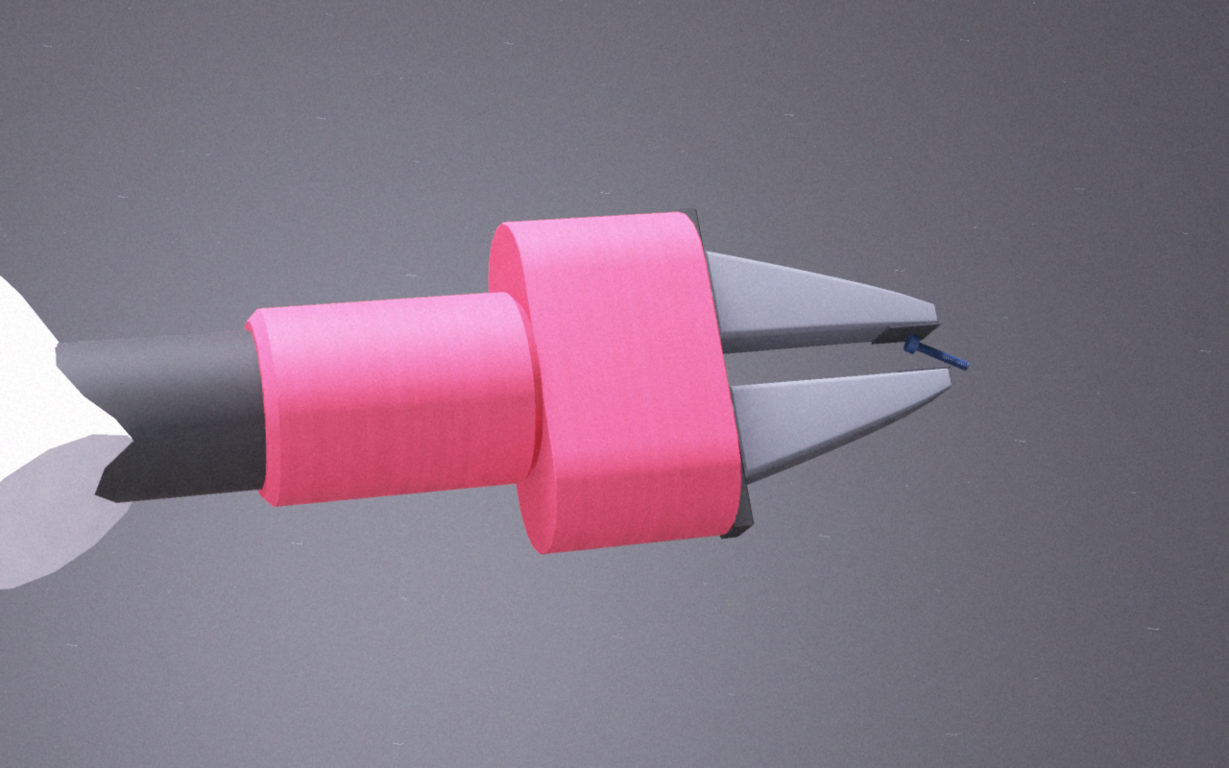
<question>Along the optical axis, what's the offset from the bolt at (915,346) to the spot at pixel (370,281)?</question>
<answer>Depth-wise, the spot at pixel (370,281) exceeds the bolt at (915,346) by 3.4 feet.</answer>
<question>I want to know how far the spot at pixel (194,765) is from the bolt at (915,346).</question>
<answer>The bolt at (915,346) lies at a distance from the spot at pixel (194,765) of about 3.1 feet.</answer>
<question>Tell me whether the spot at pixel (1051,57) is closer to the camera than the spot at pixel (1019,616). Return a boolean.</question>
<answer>false</answer>
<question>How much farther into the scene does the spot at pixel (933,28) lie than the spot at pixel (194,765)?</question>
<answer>The extra depth of the spot at pixel (933,28) over the spot at pixel (194,765) is 1.1 feet.</answer>
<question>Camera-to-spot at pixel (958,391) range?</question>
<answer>From the lens, the spot at pixel (958,391) is about 5.3 feet away.</answer>
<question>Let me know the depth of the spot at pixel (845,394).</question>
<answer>The distance between the lens and the spot at pixel (845,394) is 2.0 feet.</answer>
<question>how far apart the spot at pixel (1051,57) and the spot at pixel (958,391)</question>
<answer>A straight line from the spot at pixel (1051,57) to the spot at pixel (958,391) would be 1.1 feet long.</answer>
